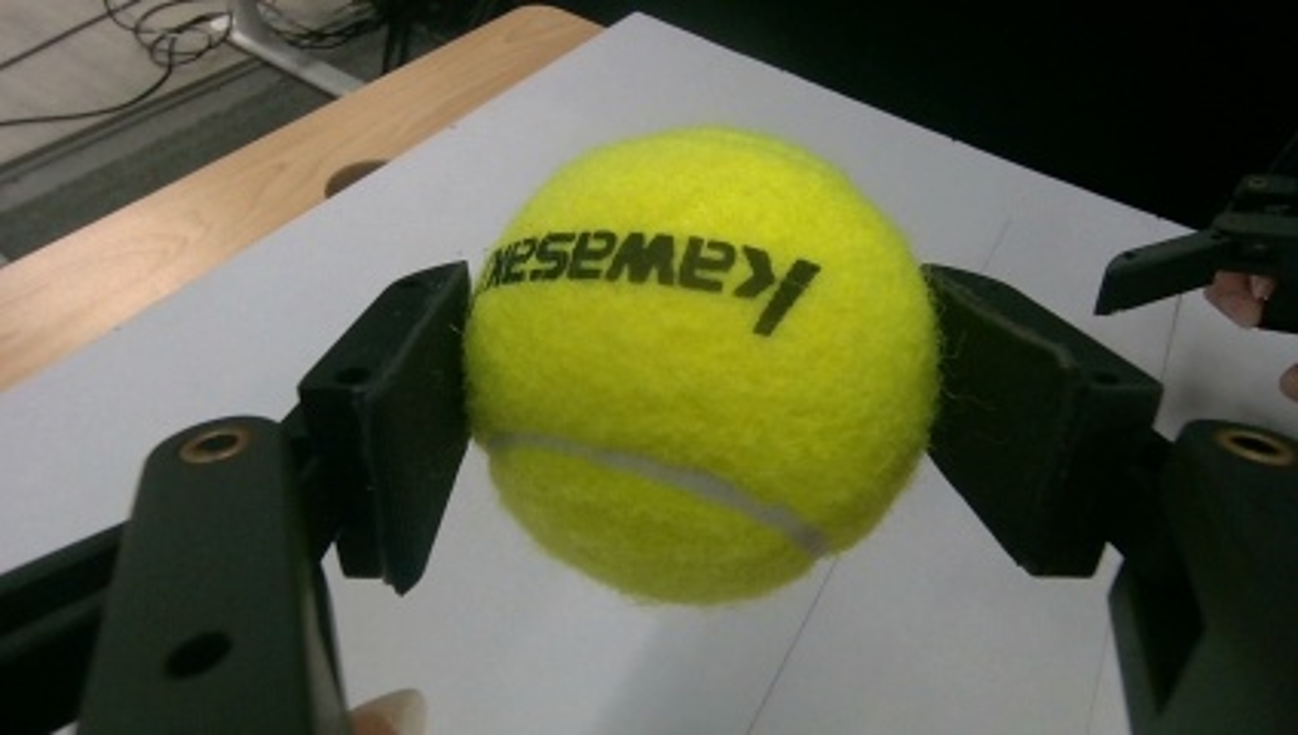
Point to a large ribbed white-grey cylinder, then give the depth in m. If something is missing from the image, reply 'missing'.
missing

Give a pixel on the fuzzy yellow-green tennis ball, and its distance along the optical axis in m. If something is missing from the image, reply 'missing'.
(x=702, y=359), 0.08 m

